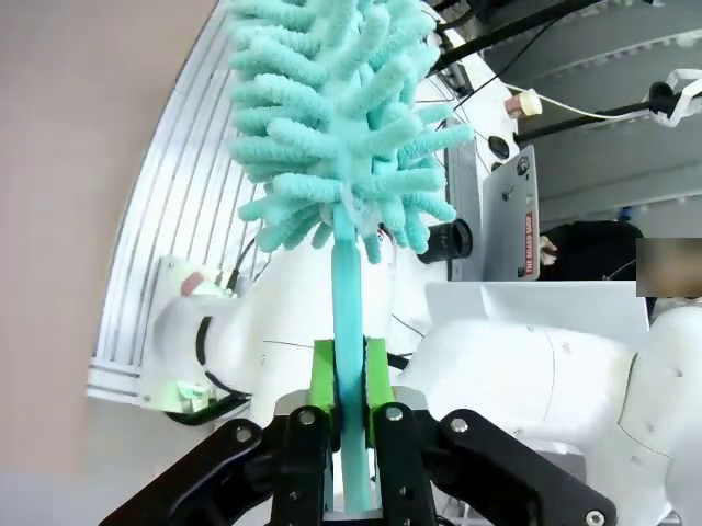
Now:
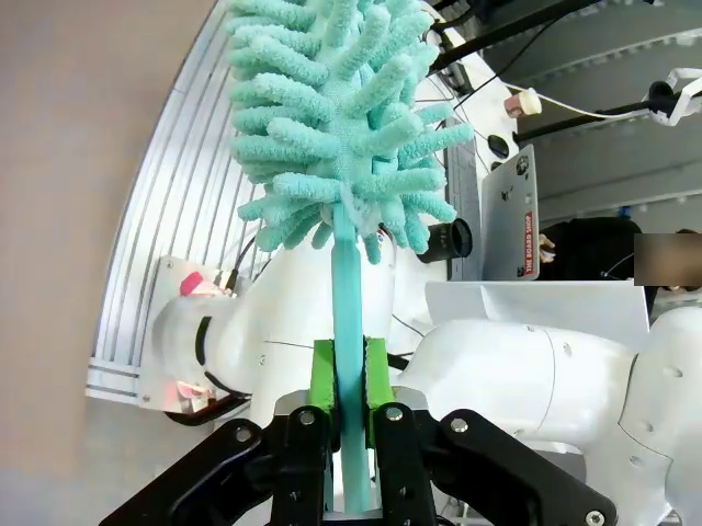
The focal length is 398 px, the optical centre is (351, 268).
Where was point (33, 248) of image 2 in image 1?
[91, 242]
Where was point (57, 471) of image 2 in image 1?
[77, 461]
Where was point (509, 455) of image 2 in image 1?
on the gripper
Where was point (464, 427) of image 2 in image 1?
on the gripper
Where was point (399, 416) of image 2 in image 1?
on the gripper
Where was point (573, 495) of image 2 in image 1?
on the gripper
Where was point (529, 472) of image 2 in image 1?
on the gripper
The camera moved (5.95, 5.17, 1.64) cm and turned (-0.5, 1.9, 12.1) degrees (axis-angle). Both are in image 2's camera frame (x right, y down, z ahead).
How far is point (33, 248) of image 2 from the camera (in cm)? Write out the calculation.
Match in image 1: (91, 242)
Lens distortion: too large to triangulate
Depth ≈ 34.0 cm
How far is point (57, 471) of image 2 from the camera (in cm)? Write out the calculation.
Match in image 1: (77, 461)
Lens distortion: too large to triangulate
Depth ≈ 32.1 cm
